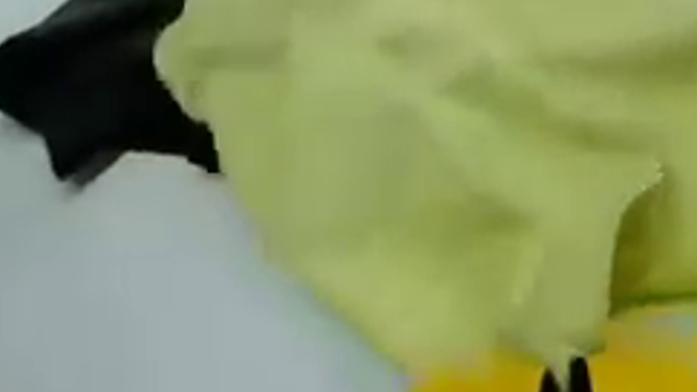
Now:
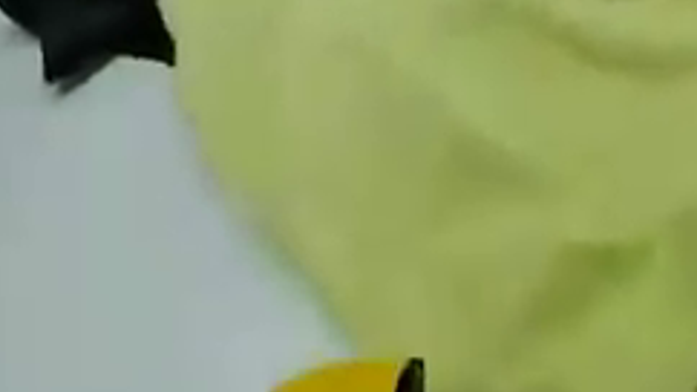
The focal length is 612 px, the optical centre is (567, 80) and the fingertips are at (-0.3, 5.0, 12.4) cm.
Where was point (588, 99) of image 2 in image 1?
[594, 172]
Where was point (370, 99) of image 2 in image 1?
[388, 177]
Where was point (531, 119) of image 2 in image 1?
[544, 192]
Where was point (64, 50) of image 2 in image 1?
[72, 145]
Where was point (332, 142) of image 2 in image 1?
[363, 224]
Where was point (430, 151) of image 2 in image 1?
[454, 223]
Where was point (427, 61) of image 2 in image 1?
[439, 141]
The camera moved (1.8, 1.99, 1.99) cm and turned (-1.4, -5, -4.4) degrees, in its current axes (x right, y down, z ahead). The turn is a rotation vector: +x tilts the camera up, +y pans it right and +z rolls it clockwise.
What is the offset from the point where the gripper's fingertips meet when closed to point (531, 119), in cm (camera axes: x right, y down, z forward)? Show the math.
Match in image 1: (544, 192)
Lens distortion: small
Without the rotation = (544, 192) rotated by (1.4, 5, 4.4) degrees = (589, 177)
Shift in x = 589 - 531 = 58 px
Pixels from centre = 589 - 567 = 22 px
Depth = (focal length * move right - pixels from centre * move ahead) / shift = (612 * 1.8 - 22 * 1.99) / 58 = (1101.6 - 43.78) / 58 = 1057.82 / 58 = 18.2 cm
Right of the camera = (x - centre x) * depth / focal length = (531 - 567) * 18.2 / 612 = -1.1 cm
Down from the camera = (y - centre y) * depth / focal length = (119 - 80) * 18.2 / 612 = 1.2 cm
From the fingertips = (right, down, depth) - fingertips = (-1.1, 1.2, 18.2) - (-0.3, 5.0, 12.4) = (-0.8, -3.8, 5.8) cm
Is that point where the fingertips would close? no
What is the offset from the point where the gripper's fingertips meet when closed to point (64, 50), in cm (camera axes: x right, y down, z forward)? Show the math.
Match in image 1: (72, 145)
Lens distortion: too large to triangulate
Depth by eye ~ 19.6 cm
Right of the camera ~ -21.5 cm
Down from the camera ~ -1.3 cm
From the fingertips = (right, down, depth) - fingertips = (-21.5, -1.3, 19.6) - (-0.3, 5.0, 12.4) = (-21.2, -6.3, 7.2) cm
Is that point where the fingertips would close? no
